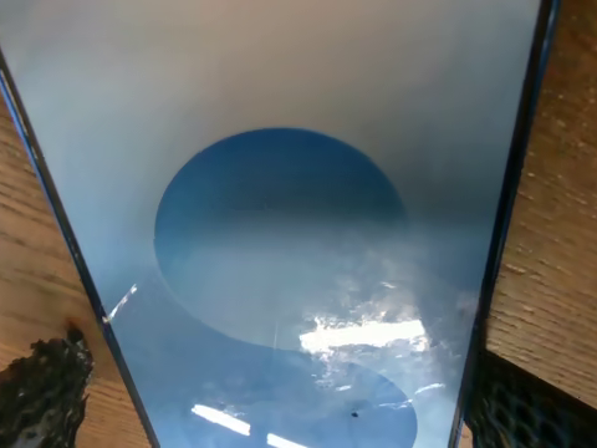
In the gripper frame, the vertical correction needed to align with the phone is 2 inches up.
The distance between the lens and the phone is 3 inches.
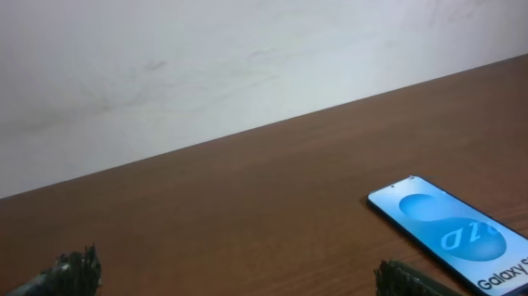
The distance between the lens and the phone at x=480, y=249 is 10 inches.
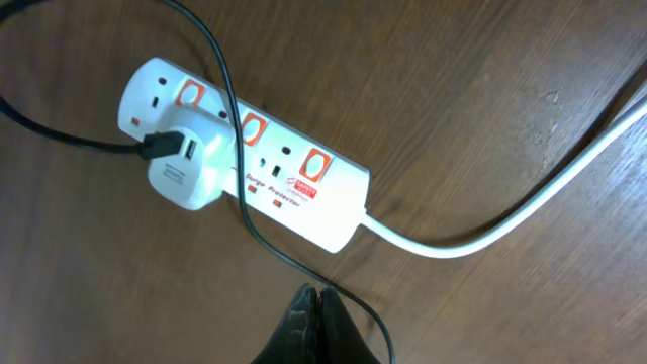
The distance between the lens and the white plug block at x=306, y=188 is 10 inches.
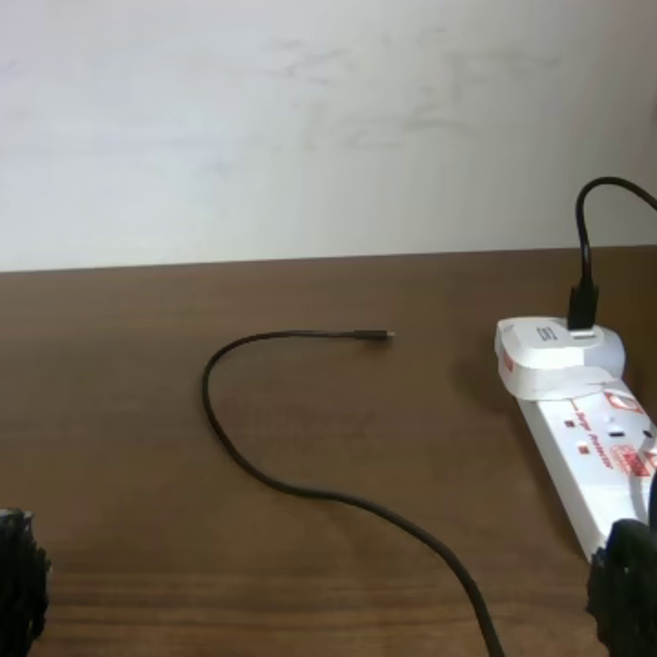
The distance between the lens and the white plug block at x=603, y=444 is 13 inches.
